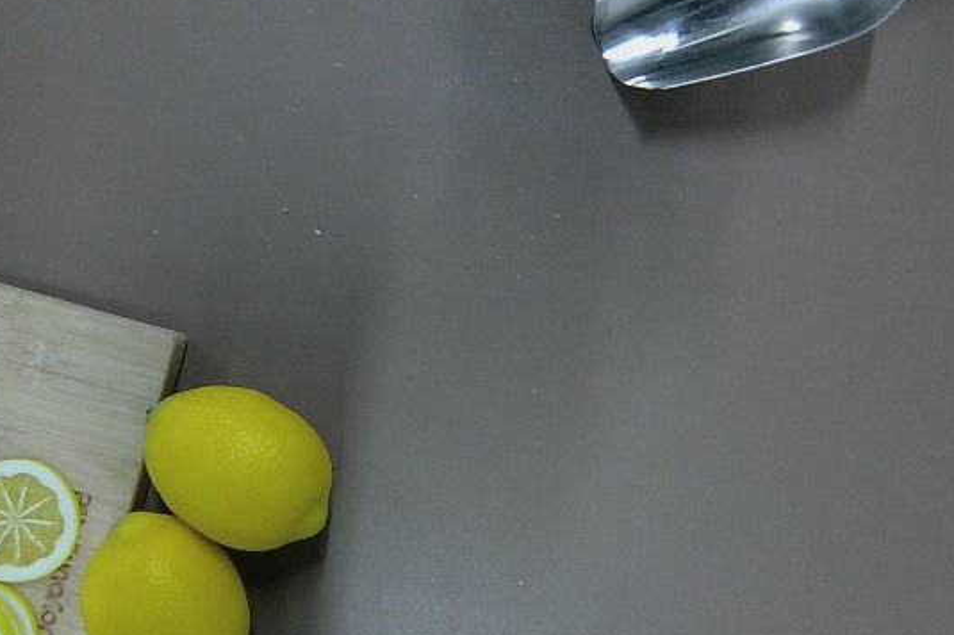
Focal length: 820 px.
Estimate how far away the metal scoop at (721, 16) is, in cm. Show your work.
Real size ~ 13.1 cm
Edge pixels: (594, 16), (887, 16)
Apparent size = 887 - 594 = 293 px
Distance = focal length * real size / apparent size = 820 * 13.1 / 293 = 36.7 cm
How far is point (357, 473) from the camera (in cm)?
41.0
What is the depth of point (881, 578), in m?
0.410
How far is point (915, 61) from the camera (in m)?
0.412
